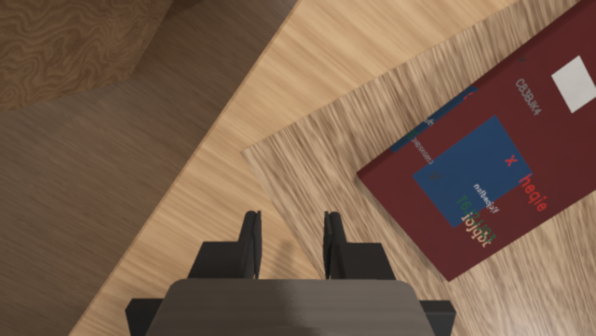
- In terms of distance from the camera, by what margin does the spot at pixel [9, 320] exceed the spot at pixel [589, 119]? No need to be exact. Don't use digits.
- One thousand two hundred five millimetres.
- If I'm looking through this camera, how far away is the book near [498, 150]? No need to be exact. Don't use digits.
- Two hundred thirty-one millimetres.
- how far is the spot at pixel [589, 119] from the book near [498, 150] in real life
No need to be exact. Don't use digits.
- Sixty-one millimetres.
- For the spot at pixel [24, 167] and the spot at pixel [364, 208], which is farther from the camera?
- The spot at pixel [24, 167].
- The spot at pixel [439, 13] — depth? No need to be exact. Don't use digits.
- Two hundred nine millimetres.
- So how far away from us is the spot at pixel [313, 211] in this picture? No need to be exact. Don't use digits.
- Two hundred fifty-seven millimetres.
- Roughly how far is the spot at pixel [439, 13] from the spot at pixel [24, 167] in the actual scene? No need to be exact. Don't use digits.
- One thousand four hundred forty millimetres.
